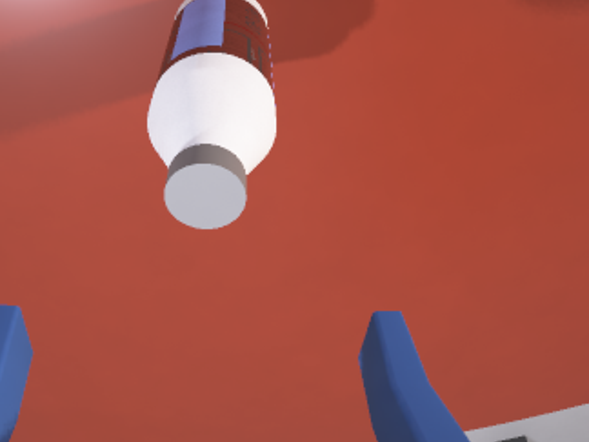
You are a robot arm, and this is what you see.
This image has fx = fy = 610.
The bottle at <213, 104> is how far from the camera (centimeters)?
23.2 cm
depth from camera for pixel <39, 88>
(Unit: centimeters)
35.9 cm
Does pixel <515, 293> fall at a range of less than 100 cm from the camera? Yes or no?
Yes
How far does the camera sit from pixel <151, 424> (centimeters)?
61.4 cm
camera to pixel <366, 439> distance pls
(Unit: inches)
25.6 in
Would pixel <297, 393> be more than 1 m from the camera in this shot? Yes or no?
No
